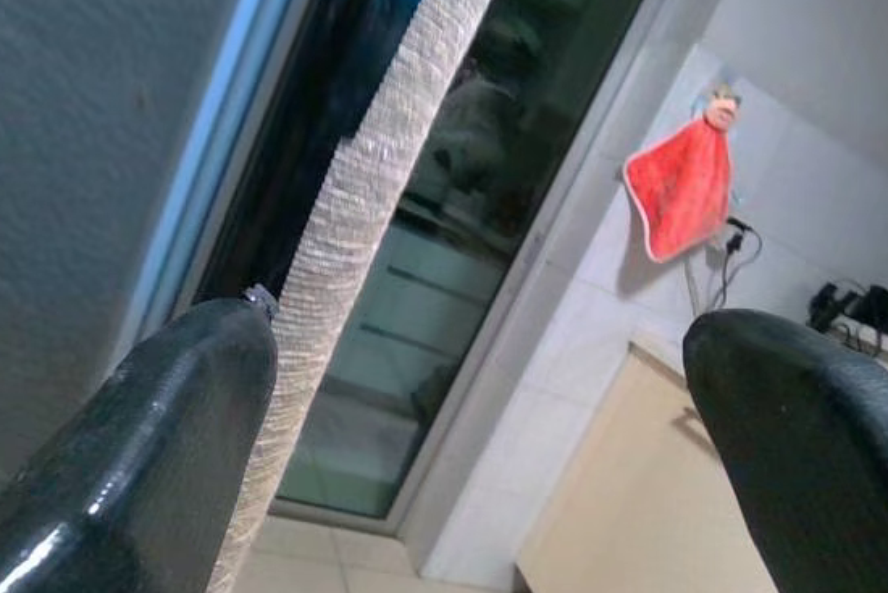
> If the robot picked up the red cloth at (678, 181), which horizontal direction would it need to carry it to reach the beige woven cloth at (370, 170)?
Left.
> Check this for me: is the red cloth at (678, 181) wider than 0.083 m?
Yes.
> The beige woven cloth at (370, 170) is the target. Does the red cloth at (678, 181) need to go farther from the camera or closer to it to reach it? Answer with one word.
Closer.
